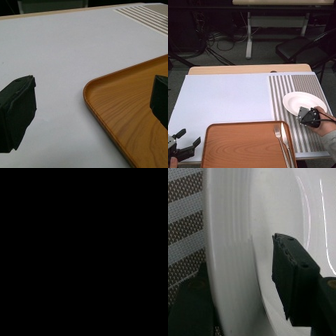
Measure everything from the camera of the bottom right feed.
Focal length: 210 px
What's the distance from my viewpoint to the plate @ column 283, row 195 (mm)? Return JSON.
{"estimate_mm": 166}
Range to the spot at column 294, row 308 (mm)? Return JSON.
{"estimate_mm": 81}
The spot at column 260, row 200 is how far from the camera (mm)? Return JSON.
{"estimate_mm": 148}
dist the plate @ column 283, row 195 to the spot at column 301, row 206 (mm)? Return JSON.
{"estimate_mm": 22}
